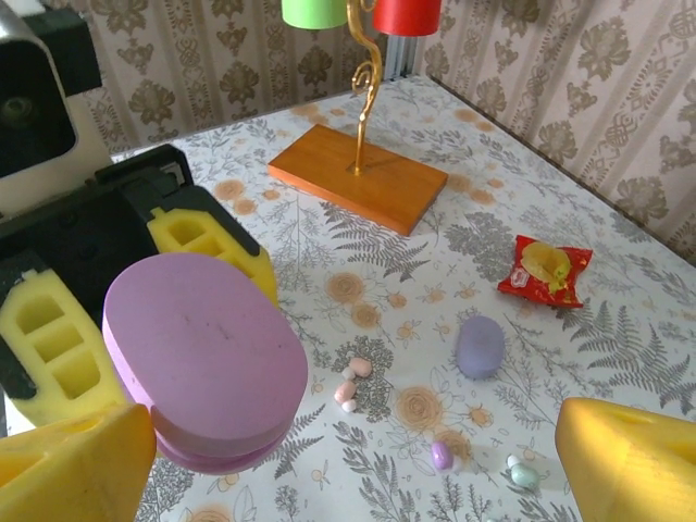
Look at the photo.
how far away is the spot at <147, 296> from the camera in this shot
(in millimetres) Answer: 107 millimetres
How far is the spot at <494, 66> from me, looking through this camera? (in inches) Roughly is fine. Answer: 26 inches
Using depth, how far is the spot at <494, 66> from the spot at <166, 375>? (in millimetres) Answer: 719 millimetres
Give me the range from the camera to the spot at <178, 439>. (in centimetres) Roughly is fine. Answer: 9 centimetres
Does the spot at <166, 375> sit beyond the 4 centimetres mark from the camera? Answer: yep
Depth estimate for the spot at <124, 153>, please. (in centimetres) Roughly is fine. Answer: 60 centimetres
